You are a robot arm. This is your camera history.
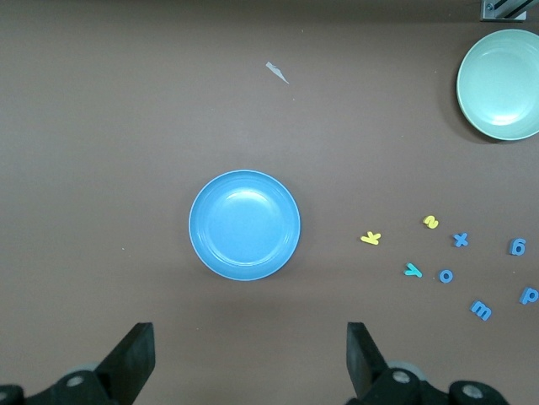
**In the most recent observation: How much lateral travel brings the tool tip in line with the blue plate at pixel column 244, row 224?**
Left by 0.040 metres.

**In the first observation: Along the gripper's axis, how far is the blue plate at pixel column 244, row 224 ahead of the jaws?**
Around 0.432 metres.

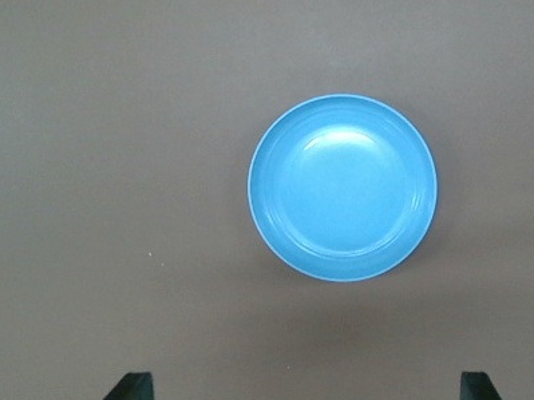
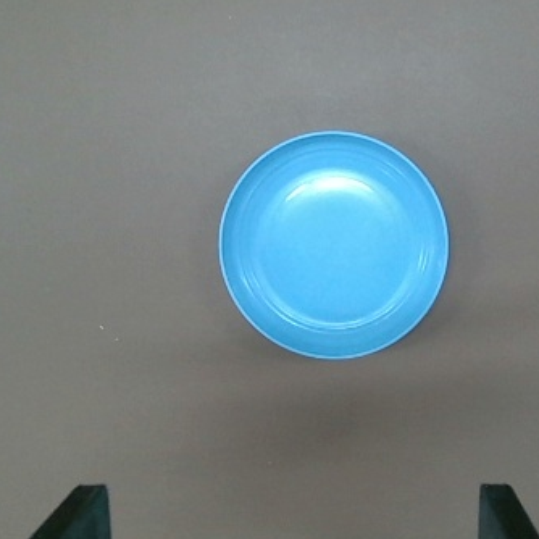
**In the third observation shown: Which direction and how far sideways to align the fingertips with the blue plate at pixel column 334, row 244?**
Right by 0.009 metres.

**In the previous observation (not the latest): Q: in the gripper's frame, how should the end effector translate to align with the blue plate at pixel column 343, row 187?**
Right by 0.012 metres, up by 0.027 metres.

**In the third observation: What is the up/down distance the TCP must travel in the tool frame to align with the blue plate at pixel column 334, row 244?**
Up by 0.043 metres.

